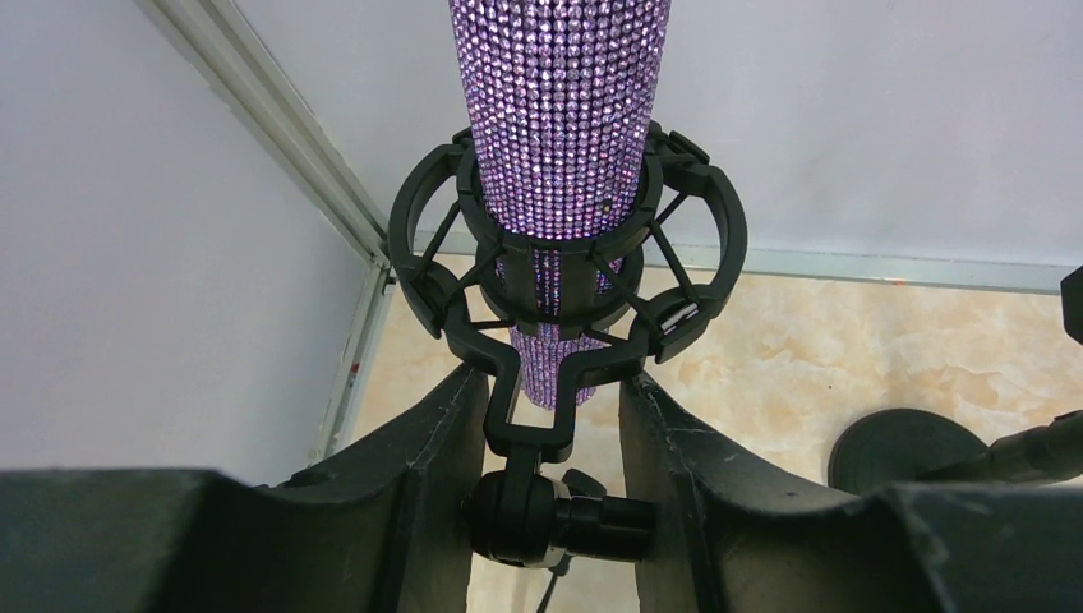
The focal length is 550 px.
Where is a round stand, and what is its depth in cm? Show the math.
Location: (901, 443)
Opposite edges: (829, 465), (961, 426)
Size in the image = √((961 - 829)² + (465 - 426)²) = 138 px
True size ≈ 9.1 cm
Depth = focal length · true size / size in the image = 550 · 9.1 / 138 = 36.3 cm
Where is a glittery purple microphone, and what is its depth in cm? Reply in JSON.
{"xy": [558, 56], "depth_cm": 9.2}
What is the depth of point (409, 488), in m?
0.07
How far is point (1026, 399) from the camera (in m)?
0.39
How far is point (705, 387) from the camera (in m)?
0.42
